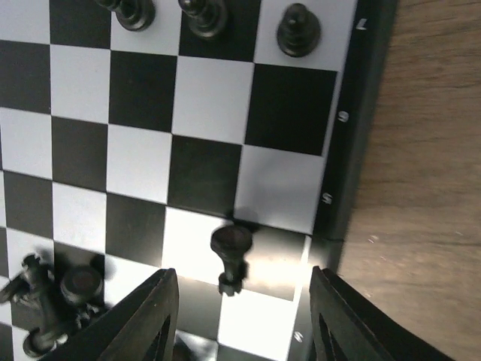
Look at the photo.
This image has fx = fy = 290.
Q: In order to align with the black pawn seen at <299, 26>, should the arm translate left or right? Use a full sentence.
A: Relative to the end effector, the black pawn seen at <299, 26> falls on the right.
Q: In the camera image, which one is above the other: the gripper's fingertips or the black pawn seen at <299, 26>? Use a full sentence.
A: In the camera image, the black pawn seen at <299, 26> is above the gripper's fingertips.
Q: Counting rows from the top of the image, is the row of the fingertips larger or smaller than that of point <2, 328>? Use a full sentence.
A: The row number is smaller for the fingertips.
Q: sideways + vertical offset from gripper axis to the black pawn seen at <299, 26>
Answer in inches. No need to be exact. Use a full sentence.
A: In the tool frame, pointing the fingers straight at the black pawn seen at <299, 26> calls for a shift of 1 inch to the right and 3 inches up.
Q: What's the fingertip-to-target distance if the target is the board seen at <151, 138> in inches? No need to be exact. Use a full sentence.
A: The distance separating the board from the fingertips is 3 inches.
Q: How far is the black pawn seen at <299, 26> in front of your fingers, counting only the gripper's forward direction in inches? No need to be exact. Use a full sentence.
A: Moving straight along its axis, the tool tip reaches the level of the black pawn seen at <299, 26> after 1 inch.
